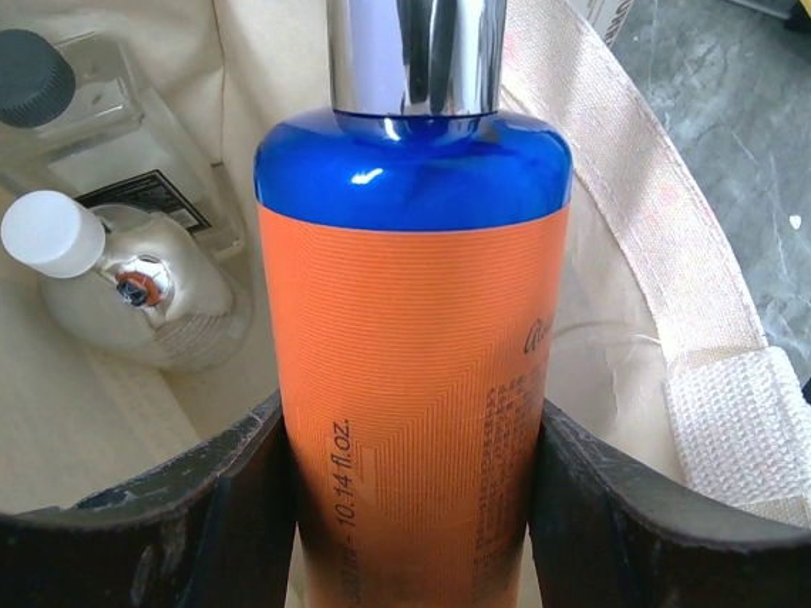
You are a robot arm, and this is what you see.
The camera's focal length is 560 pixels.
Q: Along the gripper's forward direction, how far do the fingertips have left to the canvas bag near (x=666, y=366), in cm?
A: It's 2.1 cm.
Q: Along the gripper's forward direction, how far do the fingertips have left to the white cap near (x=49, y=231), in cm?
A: It's 8.0 cm.
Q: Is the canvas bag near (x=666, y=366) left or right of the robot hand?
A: Right, I think.
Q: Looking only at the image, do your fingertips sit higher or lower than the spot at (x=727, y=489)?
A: The fingertips are higher in the image.
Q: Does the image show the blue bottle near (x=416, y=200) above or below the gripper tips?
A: In the image, the blue bottle near (x=416, y=200) is above the gripper tips.
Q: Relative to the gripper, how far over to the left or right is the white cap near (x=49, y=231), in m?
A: 0.144 m to the left, roughly.
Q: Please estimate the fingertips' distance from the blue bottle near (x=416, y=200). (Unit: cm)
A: roughly 8.0 cm
